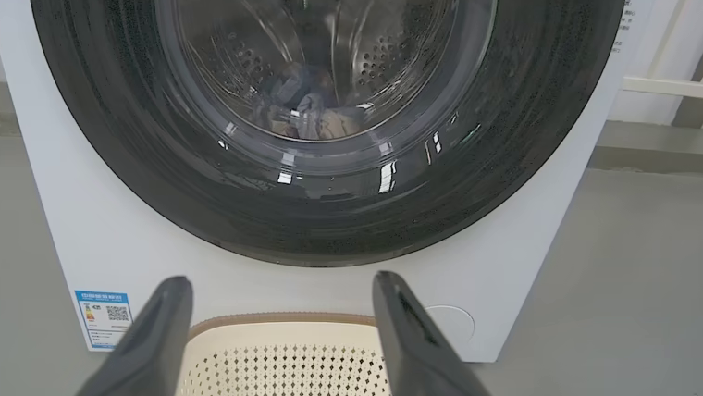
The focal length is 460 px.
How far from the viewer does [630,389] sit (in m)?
0.67

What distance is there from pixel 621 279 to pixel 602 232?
0.18 metres

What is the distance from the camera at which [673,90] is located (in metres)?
1.44

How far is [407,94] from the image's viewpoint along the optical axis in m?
0.46

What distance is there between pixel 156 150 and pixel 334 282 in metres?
0.26

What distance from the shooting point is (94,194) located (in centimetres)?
44.2

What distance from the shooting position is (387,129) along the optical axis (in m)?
0.47

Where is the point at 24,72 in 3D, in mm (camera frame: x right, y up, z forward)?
(-300, 116, 375)

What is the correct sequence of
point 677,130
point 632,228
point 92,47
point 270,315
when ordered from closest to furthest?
point 92,47 → point 270,315 → point 632,228 → point 677,130

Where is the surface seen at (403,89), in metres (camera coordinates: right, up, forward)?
(0.050, 0.107, 0.459)

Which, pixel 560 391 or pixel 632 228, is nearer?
pixel 560 391

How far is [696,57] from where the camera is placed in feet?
4.64

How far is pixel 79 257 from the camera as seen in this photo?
0.48 m

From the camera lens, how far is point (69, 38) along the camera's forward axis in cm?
33.7

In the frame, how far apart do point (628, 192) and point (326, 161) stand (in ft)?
3.53

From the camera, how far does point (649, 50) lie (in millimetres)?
1363

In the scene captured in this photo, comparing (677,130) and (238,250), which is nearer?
(238,250)

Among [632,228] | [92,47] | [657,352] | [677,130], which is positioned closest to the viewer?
[92,47]

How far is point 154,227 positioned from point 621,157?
1.34 meters

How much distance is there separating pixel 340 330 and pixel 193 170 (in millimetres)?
260

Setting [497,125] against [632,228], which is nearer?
[497,125]

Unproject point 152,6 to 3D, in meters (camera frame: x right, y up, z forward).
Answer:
(-0.171, 0.165, 0.368)

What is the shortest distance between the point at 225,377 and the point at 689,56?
157.4cm
